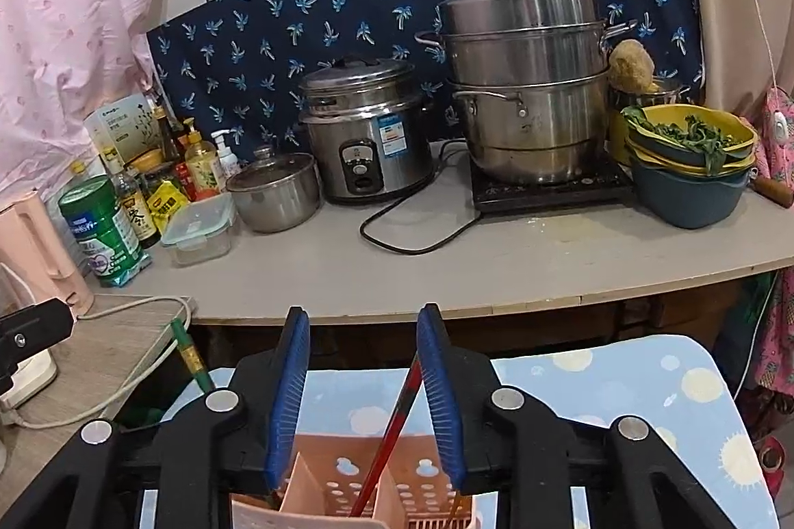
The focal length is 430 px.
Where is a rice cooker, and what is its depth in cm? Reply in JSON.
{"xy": [361, 133], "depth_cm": 76.5}
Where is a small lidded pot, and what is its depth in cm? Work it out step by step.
Pixel: (275, 187)
Edges: (236, 206), (315, 170)
Apparent size = sqrt((315 - 236)^2 + (206 - 170)^2) = 87 px
True size: about 17.6 cm
Distance from the camera = focal length * true size / apparent size = 430 * 17.6 / 87 = 87.0 cm
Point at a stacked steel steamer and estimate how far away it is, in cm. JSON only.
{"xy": [525, 78], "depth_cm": 57.5}
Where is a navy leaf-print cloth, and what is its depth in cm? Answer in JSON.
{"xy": [361, 16], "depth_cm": 92.5}
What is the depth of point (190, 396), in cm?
51.6
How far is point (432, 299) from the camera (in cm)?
54.5
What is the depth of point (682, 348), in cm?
37.5
